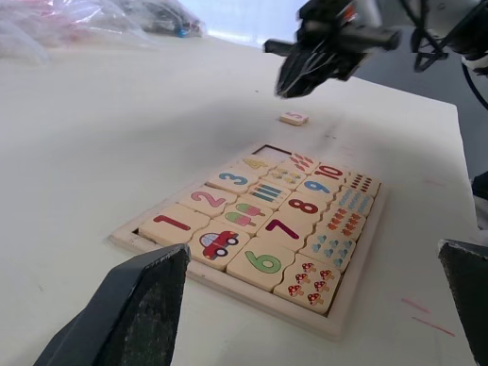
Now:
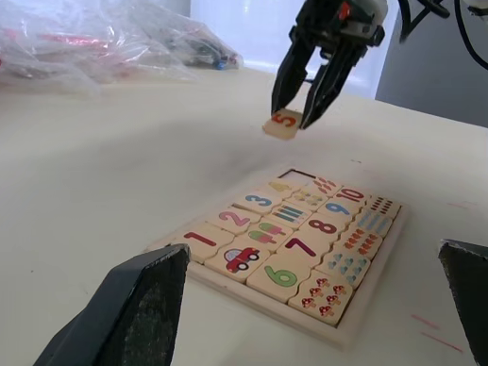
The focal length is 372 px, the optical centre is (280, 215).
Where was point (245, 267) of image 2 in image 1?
[224, 253]
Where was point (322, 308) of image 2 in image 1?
[310, 296]
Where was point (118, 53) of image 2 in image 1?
[66, 12]
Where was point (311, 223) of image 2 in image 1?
[290, 202]
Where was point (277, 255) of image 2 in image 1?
[257, 238]
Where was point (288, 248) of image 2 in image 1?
[269, 231]
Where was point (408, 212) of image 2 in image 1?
[388, 190]
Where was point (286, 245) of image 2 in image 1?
[266, 227]
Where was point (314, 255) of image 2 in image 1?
[297, 237]
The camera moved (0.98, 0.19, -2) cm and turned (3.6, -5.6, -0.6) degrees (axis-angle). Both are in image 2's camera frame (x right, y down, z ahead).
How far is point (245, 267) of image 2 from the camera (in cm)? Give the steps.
Same point in image 1: (224, 253)
Lens distortion: small
Without the rotation = (224, 253) rotated by (-3.6, 5.6, 0.6) degrees = (260, 276)
Parallax in x = 260 - 245 = 15 px
Pixels from centre = 260 - 280 = -20 px
Depth = (focal length * move right - pixels from centre * move ahead) / parallax = (372 * 0.98 - (-20) * (-2)) / 15 = (364.56 - 40) / 15 = 324.56 / 15 = 21.6 cm
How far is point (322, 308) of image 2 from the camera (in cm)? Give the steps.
Same point in image 1: (310, 296)
Lens distortion: small
Without the rotation = (310, 296) rotated by (-3.6, 5.6, 0.6) degrees = (347, 323)
Parallax in x = 347 - 322 = 25 px
Pixels from centre = 347 - 280 = 67 px
Depth = (focal length * move right - pixels from centre * move ahead) / parallax = (372 * 0.98 - 67 * (-2)) / 25 = (364.56 - (-134)) / 25 = 498.56 / 25 = 19.9 cm
